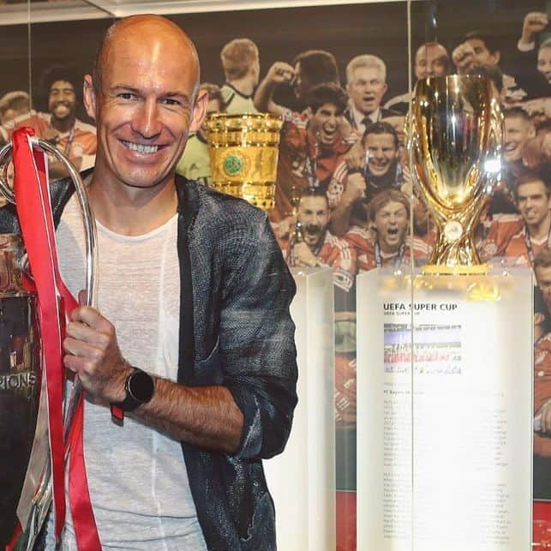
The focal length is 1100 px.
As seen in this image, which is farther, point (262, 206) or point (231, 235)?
point (262, 206)

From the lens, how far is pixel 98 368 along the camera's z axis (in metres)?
1.21

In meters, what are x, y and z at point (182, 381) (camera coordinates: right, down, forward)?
(-0.12, 0.14, 1.48)

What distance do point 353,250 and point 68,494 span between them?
3.79 feet

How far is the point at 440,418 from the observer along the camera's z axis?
2.31 m

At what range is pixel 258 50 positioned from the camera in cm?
245

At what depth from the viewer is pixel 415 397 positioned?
7.58 feet

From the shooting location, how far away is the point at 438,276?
2.28 metres

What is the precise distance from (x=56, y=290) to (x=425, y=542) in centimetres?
131

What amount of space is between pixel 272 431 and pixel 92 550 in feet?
0.92

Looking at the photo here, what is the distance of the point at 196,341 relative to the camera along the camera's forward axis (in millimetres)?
1483

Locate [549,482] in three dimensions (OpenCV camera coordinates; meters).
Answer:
(0.58, 0.44, 2.39)

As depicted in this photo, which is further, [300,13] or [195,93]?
[300,13]

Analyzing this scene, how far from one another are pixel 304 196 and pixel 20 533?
1.25 metres

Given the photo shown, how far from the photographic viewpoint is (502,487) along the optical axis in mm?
2297

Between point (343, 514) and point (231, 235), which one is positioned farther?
point (343, 514)

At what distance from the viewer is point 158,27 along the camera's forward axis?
1456 mm

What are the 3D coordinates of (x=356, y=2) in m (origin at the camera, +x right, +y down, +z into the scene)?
(0.17, -0.58, 2.36)

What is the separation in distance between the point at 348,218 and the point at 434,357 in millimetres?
340

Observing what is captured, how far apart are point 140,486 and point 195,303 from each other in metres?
0.25

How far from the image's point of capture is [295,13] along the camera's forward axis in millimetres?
2455
